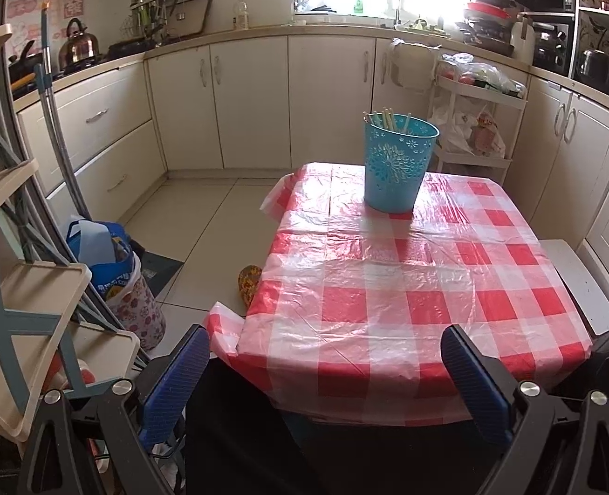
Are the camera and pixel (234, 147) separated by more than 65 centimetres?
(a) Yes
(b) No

(a) Yes

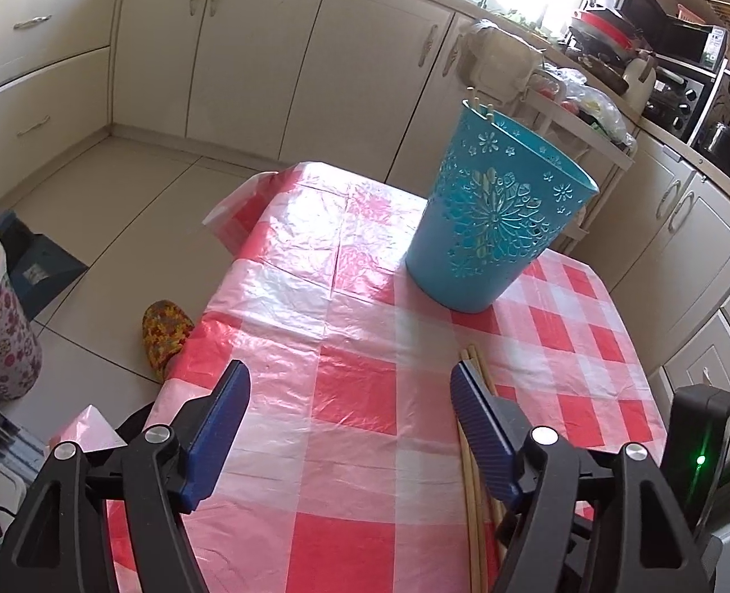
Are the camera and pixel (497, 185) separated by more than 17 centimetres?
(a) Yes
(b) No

(a) Yes

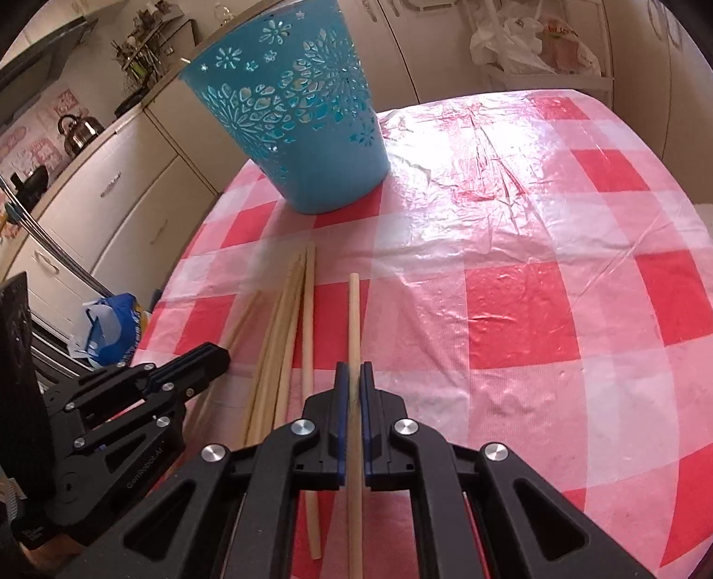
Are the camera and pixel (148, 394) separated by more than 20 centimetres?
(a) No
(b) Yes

(a) No

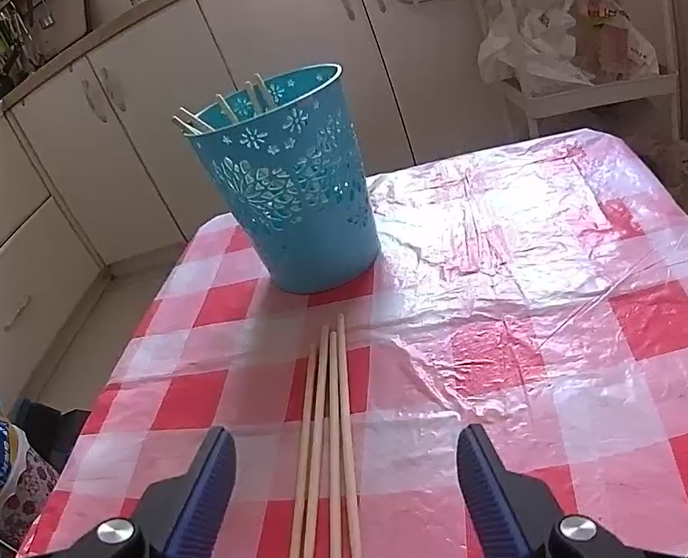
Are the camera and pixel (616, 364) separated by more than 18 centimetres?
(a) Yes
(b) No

(a) Yes

